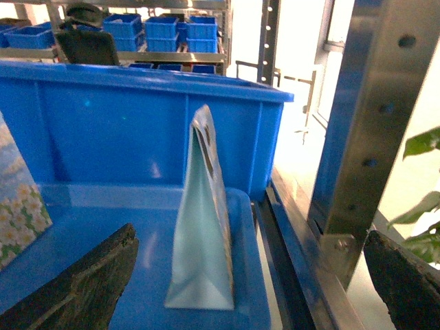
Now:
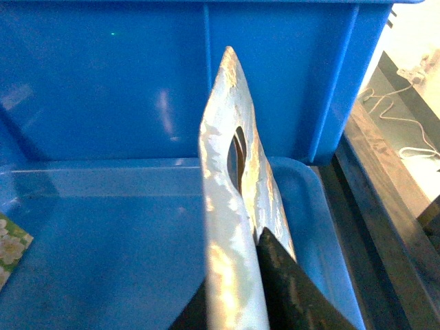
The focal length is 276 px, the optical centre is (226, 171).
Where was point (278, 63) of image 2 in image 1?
[224, 127]
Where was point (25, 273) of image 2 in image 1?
[43, 242]
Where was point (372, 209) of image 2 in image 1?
[283, 219]
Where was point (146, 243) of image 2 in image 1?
hidden
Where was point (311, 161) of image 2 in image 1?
[248, 194]
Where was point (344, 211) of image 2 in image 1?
[269, 226]
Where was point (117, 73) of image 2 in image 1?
[132, 126]
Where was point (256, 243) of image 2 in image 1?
on the gripper
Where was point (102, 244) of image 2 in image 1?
[99, 231]
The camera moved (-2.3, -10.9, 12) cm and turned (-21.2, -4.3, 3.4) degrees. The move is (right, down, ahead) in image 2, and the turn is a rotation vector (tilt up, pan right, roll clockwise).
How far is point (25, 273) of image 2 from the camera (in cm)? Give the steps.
In image 1: (43, 242)
Lens distortion: small
Without the rotation = (43, 242) rotated by (21.2, 4.3, -3.4) degrees = (78, 147)
Shift in y = 147 - 273 = -126 px
Pixels from centre = 147 - 171 = -24 px
Depth = (focal length * move down - pixels from centre * move ahead) / shift = (276 * (-10.9) - (-24) * 12) / (-126) = (-3008.4 - (-288)) / (-126) = -2720.4 / (-126) = 21.6 cm
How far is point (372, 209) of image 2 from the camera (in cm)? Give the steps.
In image 1: (283, 219)
Lens distortion: small
Without the rotation = (283, 219) rotated by (21.2, 4.3, -3.4) degrees = (305, 111)
Shift in y = 111 - 209 = -98 px
Pixels from centre = 111 - 171 = -60 px
Depth = (focal length * move down - pixels from centre * move ahead) / shift = (276 * (-10.9) - (-60) * 12) / (-98) = (-3008.4 - (-720)) / (-98) = -2288.4 / (-98) = 23.4 cm
